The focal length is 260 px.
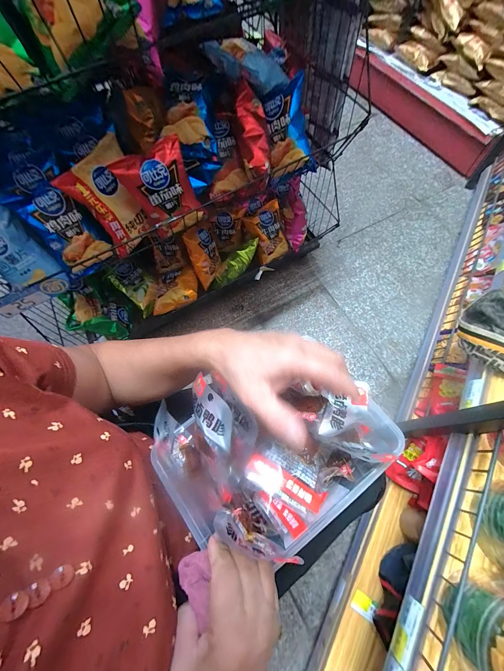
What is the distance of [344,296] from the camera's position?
101.0cm

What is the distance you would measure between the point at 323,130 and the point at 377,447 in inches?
32.70

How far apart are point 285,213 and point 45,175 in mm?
651

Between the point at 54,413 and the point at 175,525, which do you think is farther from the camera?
the point at 175,525

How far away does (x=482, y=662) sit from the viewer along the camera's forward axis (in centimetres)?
27.1

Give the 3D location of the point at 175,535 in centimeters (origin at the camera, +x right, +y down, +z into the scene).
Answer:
(-8.1, 21.5, 27.6)

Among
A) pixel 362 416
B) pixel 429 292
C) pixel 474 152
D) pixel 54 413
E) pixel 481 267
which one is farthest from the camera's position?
pixel 474 152

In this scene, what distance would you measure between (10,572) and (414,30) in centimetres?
190.9

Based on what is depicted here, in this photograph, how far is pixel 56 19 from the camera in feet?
1.188

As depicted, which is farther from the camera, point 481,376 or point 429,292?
point 429,292

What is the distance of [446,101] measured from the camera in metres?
1.155

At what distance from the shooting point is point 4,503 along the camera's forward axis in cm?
16.2

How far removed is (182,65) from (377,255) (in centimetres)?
85.2

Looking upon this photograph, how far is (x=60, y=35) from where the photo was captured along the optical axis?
1.287 ft

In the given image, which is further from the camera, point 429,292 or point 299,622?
point 429,292

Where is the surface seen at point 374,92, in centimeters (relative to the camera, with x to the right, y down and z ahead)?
(60.9, -119.1, 134.6)

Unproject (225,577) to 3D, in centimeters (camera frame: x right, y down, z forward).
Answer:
(-2.1, 19.1, 20.0)

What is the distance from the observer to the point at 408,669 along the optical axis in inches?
12.92

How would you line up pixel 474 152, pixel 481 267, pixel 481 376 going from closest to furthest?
pixel 481 376, pixel 481 267, pixel 474 152

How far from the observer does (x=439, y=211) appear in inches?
44.32

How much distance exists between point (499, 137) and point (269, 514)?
1.511 meters

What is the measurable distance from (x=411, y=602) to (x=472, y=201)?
1.389m

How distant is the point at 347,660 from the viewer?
52.9cm
